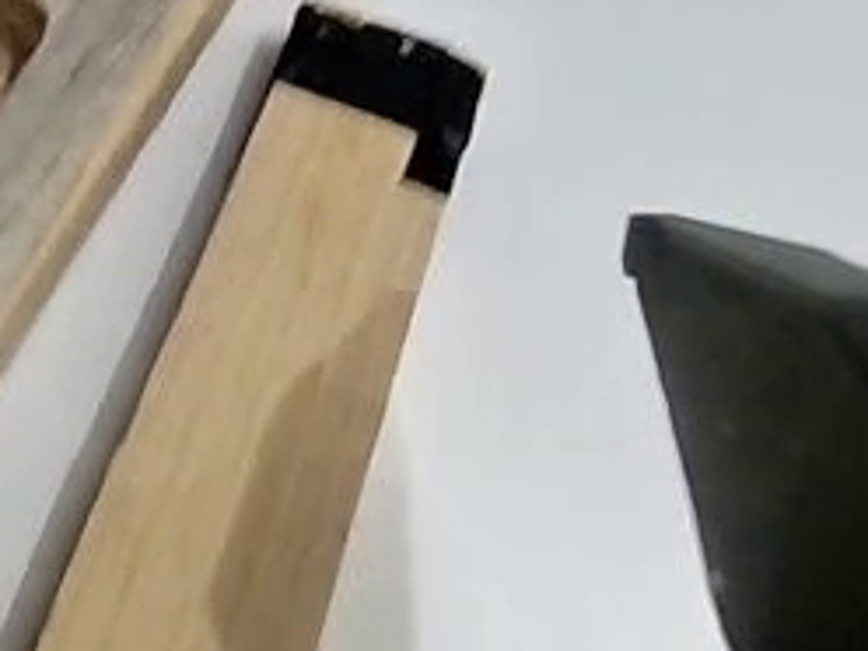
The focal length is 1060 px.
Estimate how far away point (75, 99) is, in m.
0.126
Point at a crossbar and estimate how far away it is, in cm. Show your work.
Location: (253, 470)
Edge pixels: (102, 478), (340, 562)
Apparent size = √((340 - 102)² + (562 - 478)²) = 252 px
Actual size ≈ 2.6 cm
Depth = focal length × actual size / apparent size = 1060 × 2.6 / 252 = 10.9 cm
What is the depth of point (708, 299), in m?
0.084
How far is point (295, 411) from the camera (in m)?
0.118
